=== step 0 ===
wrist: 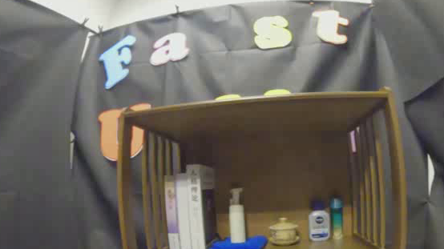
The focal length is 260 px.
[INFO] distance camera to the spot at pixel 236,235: 67.4 centimetres
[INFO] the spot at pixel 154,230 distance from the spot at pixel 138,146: 60.1 centimetres
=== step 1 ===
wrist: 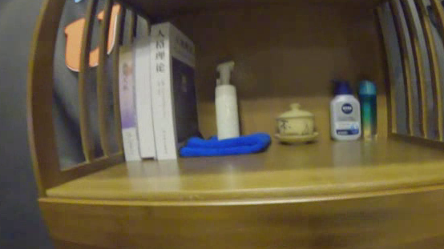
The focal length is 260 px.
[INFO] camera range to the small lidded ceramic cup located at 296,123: 45.4 centimetres
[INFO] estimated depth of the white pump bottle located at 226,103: 51.3 centimetres
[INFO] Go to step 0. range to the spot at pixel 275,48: 125.9 centimetres
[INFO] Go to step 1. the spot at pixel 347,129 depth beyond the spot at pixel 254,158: 12.2 centimetres
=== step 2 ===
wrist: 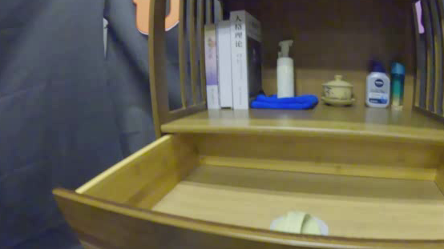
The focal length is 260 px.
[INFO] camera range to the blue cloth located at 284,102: 57.0 centimetres
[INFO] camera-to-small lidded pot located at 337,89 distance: 57.5 centimetres
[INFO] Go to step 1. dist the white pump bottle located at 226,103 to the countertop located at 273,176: 28.9 centimetres
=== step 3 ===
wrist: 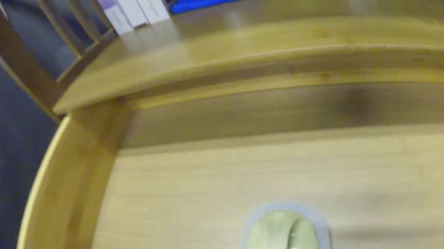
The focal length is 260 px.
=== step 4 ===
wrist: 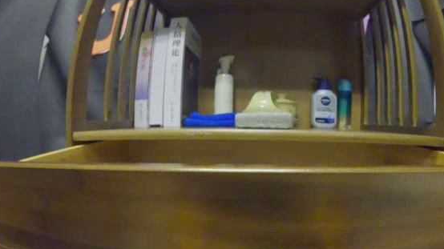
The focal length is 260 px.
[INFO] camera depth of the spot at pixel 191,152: 35.3 centimetres
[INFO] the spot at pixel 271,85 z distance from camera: 64.4 centimetres
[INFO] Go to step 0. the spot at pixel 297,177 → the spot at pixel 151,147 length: 43.5 centimetres
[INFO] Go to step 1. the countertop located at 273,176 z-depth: 24.8 centimetres
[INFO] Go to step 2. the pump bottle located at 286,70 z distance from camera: 64.3 centimetres
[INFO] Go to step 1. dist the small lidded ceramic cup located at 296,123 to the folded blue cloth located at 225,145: 14.2 centimetres
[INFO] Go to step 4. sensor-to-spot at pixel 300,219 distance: 11.5 centimetres
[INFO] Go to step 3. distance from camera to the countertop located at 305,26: 20.9 centimetres
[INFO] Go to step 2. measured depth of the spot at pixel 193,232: 15.4 centimetres
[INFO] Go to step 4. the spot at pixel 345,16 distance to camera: 60.0 centimetres
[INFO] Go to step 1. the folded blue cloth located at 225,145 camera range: 40.9 centimetres
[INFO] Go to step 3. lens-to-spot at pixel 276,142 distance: 28.3 centimetres
